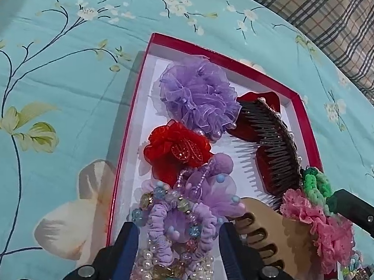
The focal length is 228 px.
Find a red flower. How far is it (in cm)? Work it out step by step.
Position in the image: (175, 149)
Edges: (151, 166), (197, 133)
Apparent size = √((197 - 151)² + (166 - 133)²) = 57 px
Actual size ≈ 4.2 cm
Depth = focal length · actual size / apparent size = 228 · 4.2 / 57 = 16.8 cm
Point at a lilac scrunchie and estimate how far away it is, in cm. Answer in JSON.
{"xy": [173, 252], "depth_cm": 13.7}
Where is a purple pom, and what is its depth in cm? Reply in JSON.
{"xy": [196, 94], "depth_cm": 19.2}
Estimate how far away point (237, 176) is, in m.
0.205
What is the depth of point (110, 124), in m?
0.179
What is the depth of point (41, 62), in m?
0.174
